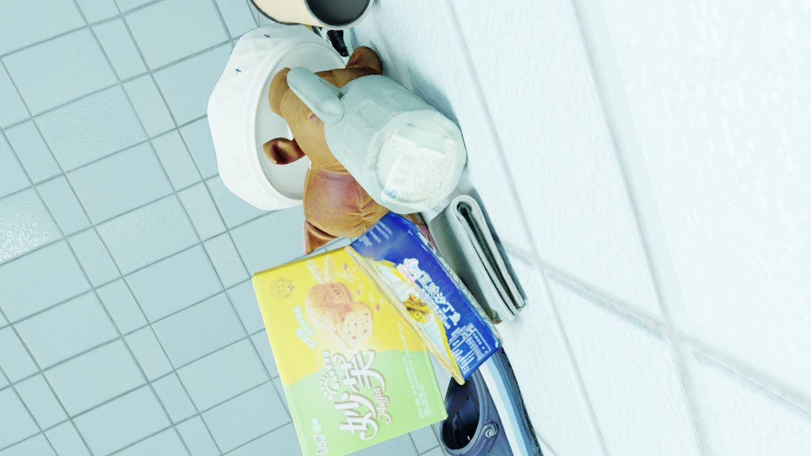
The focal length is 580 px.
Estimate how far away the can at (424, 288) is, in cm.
45.8
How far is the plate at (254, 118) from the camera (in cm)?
63.0
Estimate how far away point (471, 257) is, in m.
0.473
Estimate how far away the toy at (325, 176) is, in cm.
58.9
